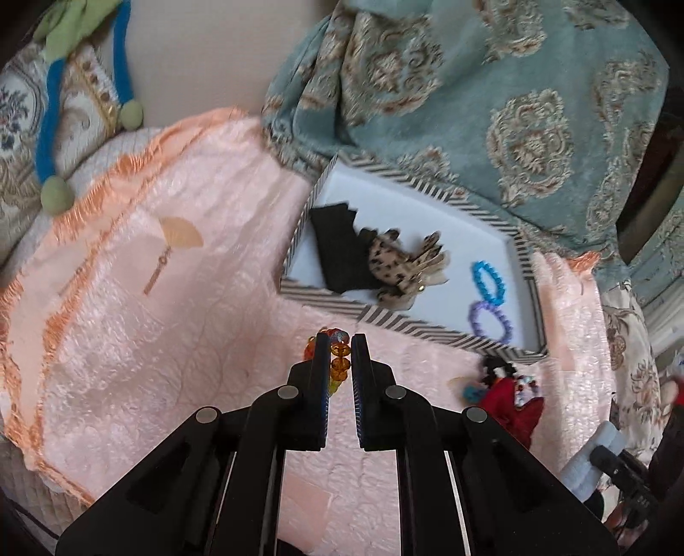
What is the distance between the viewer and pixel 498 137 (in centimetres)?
34.6

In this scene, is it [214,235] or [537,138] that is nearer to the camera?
[214,235]

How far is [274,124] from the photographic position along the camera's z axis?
13.62 inches

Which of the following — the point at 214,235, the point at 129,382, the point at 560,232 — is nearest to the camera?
the point at 129,382

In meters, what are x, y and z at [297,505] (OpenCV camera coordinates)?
(-0.031, 0.172, 0.145)

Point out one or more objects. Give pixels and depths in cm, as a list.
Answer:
- striped-rim white tray (410, 329): 24.4 cm
- leopard-print bow (404, 261): 25.5 cm

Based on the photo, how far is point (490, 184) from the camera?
0.39 m

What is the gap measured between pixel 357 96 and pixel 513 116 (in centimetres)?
27.7

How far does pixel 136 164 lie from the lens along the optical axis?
0.937ft

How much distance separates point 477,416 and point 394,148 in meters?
0.42

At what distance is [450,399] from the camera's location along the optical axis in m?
0.23

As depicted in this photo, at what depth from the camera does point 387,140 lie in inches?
15.30

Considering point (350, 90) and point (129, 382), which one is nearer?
point (129, 382)

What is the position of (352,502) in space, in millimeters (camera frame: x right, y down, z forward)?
(11, 176, 154)

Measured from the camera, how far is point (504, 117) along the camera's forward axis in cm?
32.4

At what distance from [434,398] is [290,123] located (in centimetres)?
41.2

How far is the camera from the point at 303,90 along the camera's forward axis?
32.0 centimetres

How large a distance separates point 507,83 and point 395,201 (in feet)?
1.04
